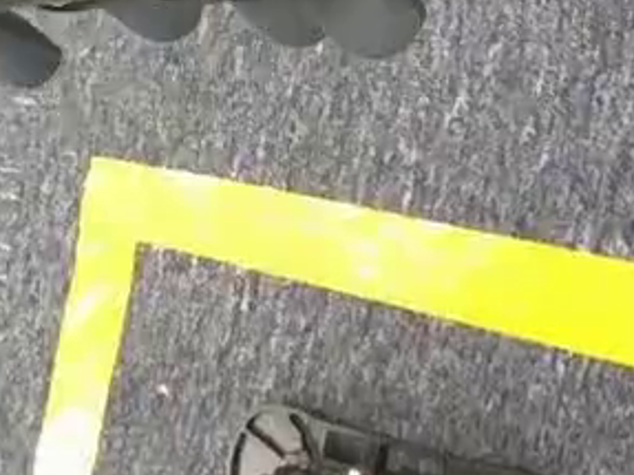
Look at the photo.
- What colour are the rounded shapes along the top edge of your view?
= Dark grey
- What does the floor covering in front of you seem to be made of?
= Carpet, a woven textile
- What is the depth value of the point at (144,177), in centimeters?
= 71.4
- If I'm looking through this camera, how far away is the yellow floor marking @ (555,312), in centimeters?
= 58.5
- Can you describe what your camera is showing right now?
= A speckled grey carpet with a yellow strip forming a corner, dark rounded shapes along the top edge and part of a dark grey object at the bottom.
